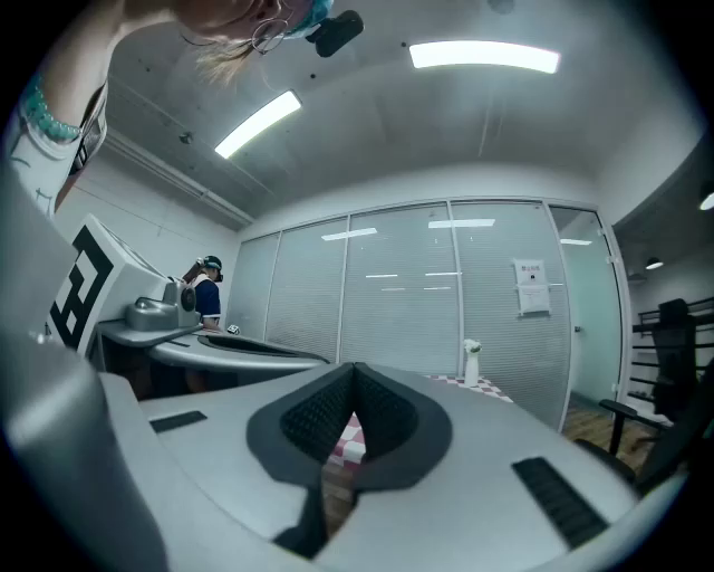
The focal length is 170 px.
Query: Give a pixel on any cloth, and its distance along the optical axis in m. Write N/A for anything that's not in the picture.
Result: column 347, row 437, 0.49 m
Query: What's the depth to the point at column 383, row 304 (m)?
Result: I'd say 1.51 m.
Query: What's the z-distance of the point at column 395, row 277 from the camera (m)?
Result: I'd say 1.53 m.
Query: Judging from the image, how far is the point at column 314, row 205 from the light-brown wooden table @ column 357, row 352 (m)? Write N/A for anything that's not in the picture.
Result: N/A
